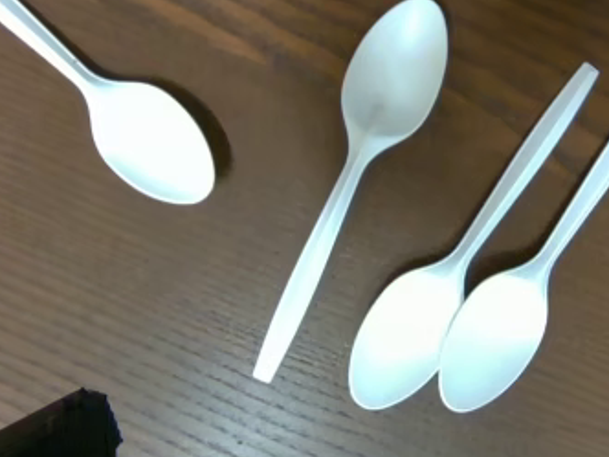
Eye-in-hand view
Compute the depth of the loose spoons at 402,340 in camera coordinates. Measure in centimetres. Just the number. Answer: 23.5
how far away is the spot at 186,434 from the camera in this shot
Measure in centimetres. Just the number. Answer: 25.9
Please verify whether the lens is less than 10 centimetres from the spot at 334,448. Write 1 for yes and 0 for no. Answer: 0
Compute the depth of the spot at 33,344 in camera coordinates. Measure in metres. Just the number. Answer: 0.266
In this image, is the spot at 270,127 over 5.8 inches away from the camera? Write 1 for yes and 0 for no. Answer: 1
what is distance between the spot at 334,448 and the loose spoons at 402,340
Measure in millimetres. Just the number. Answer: 57
